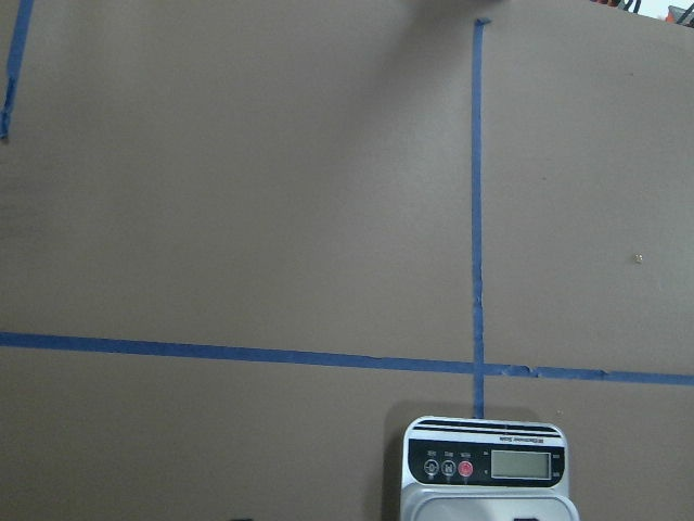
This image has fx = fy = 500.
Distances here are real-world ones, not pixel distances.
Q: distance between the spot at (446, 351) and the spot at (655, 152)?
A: about 324 millimetres
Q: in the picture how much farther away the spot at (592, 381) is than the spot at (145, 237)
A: about 72 millimetres
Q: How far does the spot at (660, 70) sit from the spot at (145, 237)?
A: about 567 millimetres
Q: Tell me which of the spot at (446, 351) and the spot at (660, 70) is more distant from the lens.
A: the spot at (660, 70)
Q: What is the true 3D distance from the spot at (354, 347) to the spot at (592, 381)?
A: about 233 millimetres
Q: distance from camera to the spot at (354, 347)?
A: about 425 millimetres
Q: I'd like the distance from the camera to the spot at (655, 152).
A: about 536 millimetres
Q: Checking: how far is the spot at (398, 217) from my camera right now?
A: about 454 millimetres
